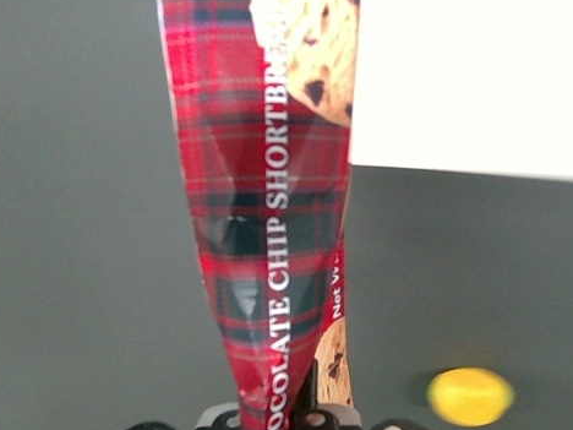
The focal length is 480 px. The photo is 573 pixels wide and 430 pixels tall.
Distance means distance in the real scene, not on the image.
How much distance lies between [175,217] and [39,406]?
339 mm

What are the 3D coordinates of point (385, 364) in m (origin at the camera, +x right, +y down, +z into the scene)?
(0.114, 0.172, 0.535)

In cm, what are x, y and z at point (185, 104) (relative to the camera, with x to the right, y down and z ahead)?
(-2.1, -2.4, 10.4)

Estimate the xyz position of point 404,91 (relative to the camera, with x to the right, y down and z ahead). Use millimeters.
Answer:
(111, -116, 442)

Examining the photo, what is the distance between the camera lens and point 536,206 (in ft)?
1.489

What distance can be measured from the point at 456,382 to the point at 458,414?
0.034 m

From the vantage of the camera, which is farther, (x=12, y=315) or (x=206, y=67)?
(x=12, y=315)

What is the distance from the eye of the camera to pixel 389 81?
1.448 feet

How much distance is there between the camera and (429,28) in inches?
16.64

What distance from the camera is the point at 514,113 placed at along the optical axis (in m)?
0.431

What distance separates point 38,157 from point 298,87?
19.56 inches

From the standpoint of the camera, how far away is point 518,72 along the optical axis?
421 mm

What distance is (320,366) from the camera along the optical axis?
16.3 cm

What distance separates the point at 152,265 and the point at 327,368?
40.7 centimetres

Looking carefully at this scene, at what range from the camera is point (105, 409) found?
61.8 cm

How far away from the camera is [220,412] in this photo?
12.5 centimetres

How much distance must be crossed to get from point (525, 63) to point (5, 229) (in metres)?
0.573

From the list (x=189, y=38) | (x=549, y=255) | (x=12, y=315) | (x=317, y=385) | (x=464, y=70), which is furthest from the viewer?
(x=12, y=315)

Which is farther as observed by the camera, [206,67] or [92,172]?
[92,172]

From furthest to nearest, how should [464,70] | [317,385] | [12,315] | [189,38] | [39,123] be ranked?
[12,315], [39,123], [464,70], [317,385], [189,38]

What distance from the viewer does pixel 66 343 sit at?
1.950ft

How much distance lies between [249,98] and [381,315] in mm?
451

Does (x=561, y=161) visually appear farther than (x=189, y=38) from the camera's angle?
Yes
